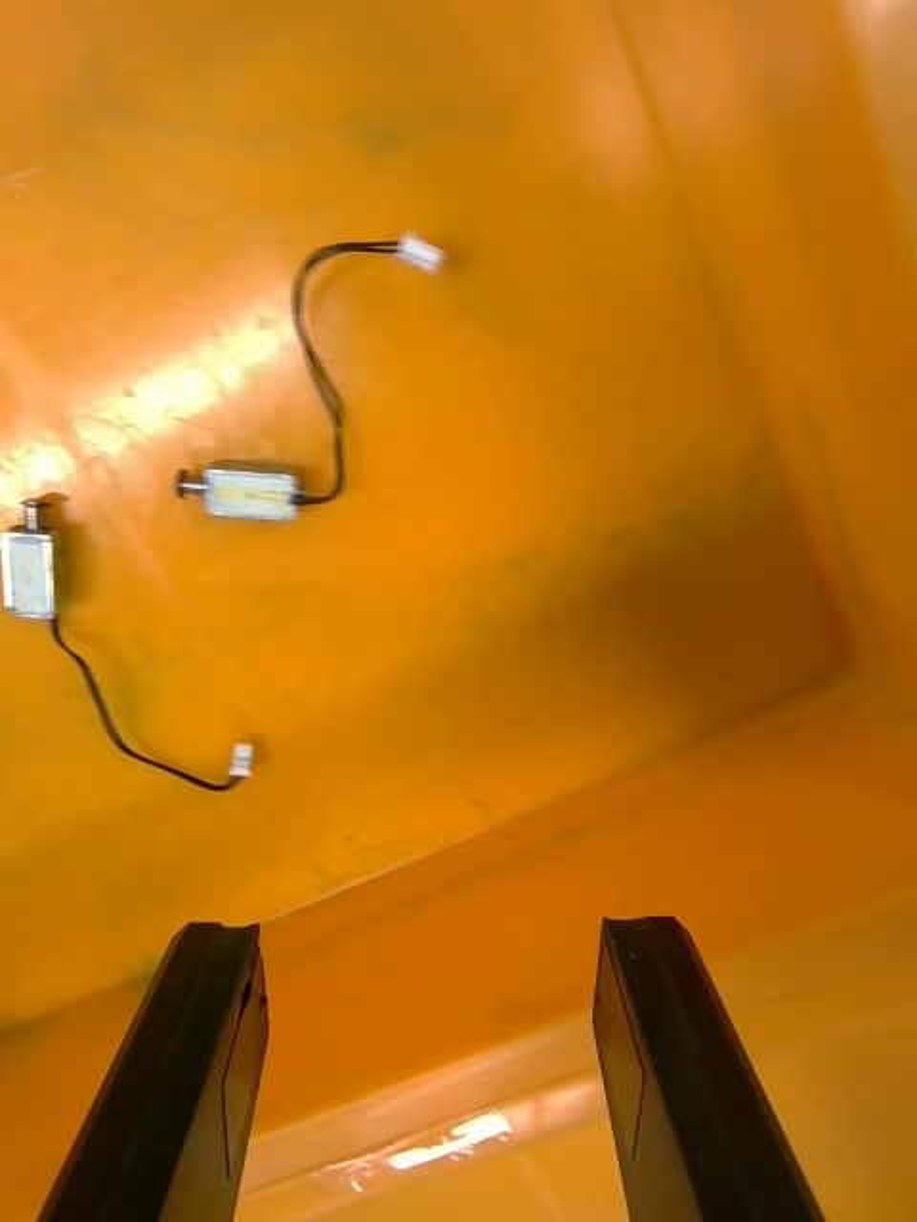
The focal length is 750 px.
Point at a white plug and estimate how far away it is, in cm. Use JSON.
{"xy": [409, 249], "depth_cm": 15.1}
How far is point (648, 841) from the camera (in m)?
0.186
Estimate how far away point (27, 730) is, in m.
0.205
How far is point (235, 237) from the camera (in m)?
0.165
